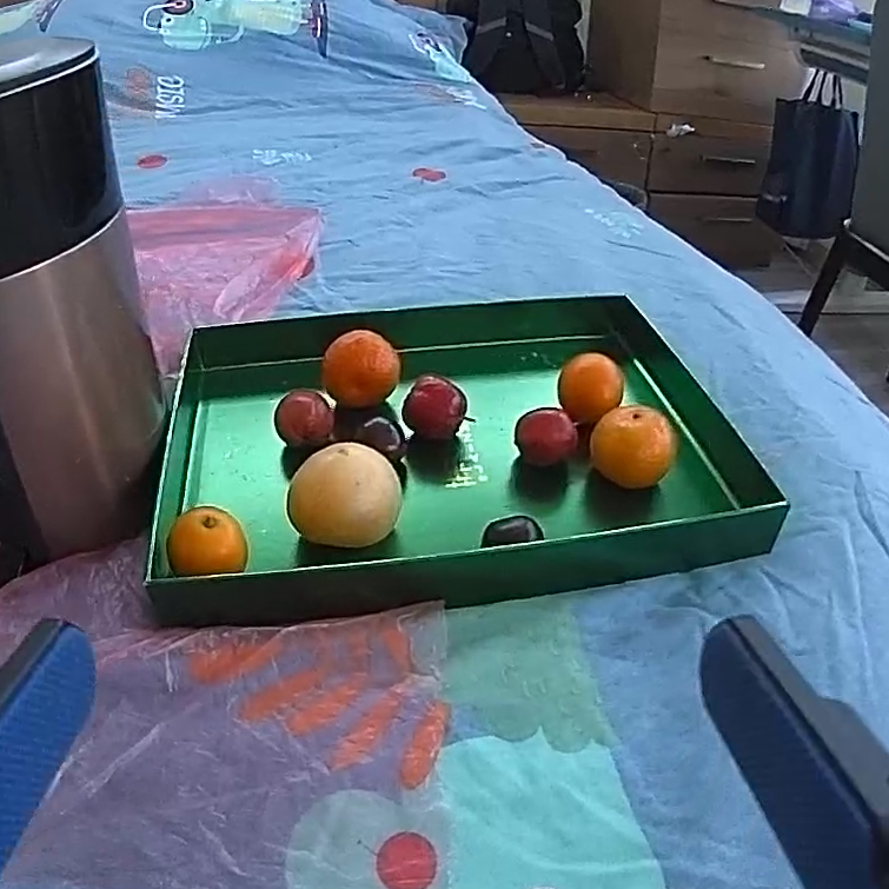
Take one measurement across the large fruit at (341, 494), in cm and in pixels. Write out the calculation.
Real span ≈ 5.1 cm
Edges: (288, 488), (401, 502)
Apparent span = √((401 − 288)² + (502 − 488)²) = 114 px
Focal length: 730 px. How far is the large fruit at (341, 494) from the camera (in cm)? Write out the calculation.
Depth = focal length × real span ÷ apparent span = 730 × 5.1 ÷ 114 = 32.7 cm
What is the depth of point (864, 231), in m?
0.98
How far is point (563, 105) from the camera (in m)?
1.58
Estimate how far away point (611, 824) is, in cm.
21.9
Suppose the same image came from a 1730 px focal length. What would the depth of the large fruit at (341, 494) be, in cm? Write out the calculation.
Depth = focal length × real span ÷ apparent span = 1730 × 5.1 ÷ 114 = 77.4 cm
